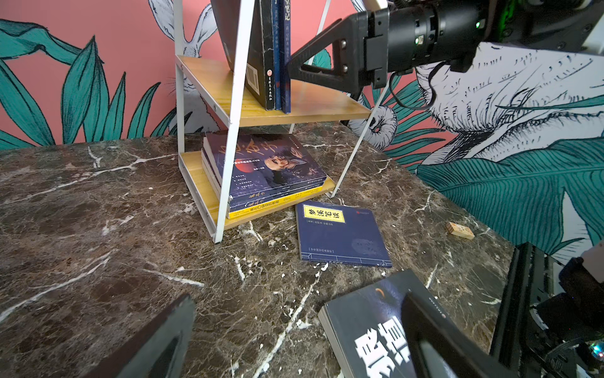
**A scan reads the image's pixels row by row starting from the bottom. Which does it reach first, the black wolf-eye book at pixel [261, 58] or the navy book at pixel [338, 231]?**
the navy book

**When painting this scene from back to front, would the black wolf-eye book at pixel [261, 58] be painted after the navy book at pixel [338, 231]?**
yes

**If a depth cutoff kept only the closer of the black wolf-eye book at pixel [261, 58] and the navy book at pixel [338, 231], would the black wolf-eye book at pixel [261, 58] be cut out?**
no

